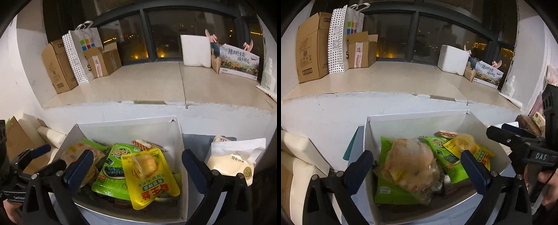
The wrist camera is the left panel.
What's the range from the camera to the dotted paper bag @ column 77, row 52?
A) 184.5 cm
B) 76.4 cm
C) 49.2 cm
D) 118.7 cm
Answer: C
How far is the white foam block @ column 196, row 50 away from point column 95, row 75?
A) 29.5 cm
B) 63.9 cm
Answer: B
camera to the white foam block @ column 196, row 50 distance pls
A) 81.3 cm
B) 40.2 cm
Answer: B
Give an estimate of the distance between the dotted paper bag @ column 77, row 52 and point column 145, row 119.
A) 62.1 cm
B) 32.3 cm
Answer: A
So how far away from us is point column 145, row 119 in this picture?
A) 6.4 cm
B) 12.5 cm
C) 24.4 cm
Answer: C
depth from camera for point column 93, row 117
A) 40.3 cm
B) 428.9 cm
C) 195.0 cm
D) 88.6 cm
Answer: A
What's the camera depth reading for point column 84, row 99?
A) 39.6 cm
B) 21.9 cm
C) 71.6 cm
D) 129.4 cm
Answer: A
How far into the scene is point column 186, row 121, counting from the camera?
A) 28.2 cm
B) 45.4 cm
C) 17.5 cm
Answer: A
